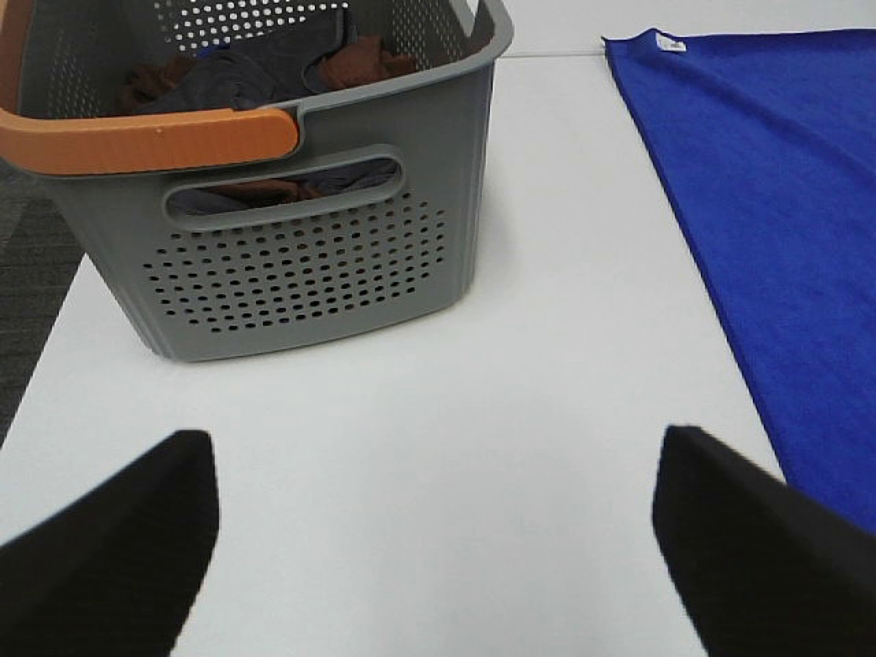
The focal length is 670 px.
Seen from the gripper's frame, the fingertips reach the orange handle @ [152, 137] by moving 12 centimetres left, 3 centimetres up and 21 centimetres forward.
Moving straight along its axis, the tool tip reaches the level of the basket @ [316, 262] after 27 centimetres.
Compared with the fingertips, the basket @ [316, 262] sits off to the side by 7 centimetres left.
